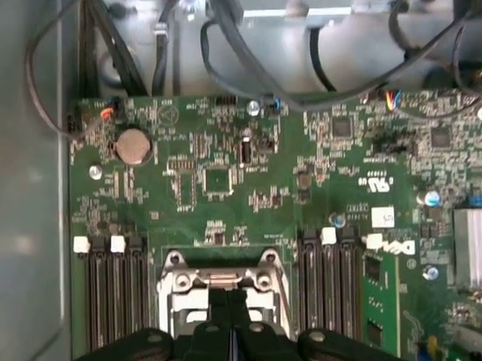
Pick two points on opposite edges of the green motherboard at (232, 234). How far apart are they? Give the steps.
Physical size ≈ 22.5 cm
Opposite edges: (71, 234), (454, 234)
Size in the image = 454 - 71 = 383 px
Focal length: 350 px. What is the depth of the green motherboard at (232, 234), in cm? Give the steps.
Depth = focal length × physical size / size in the image = 350 × 22.5 / 383 = 20.6 cm
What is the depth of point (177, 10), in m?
0.220
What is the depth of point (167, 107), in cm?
20.8
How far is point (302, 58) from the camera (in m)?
0.219
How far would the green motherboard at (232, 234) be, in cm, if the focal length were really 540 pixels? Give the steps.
Depth = focal length × physical size / size in the image = 540 × 22.5 / 383 = 31.7 cm
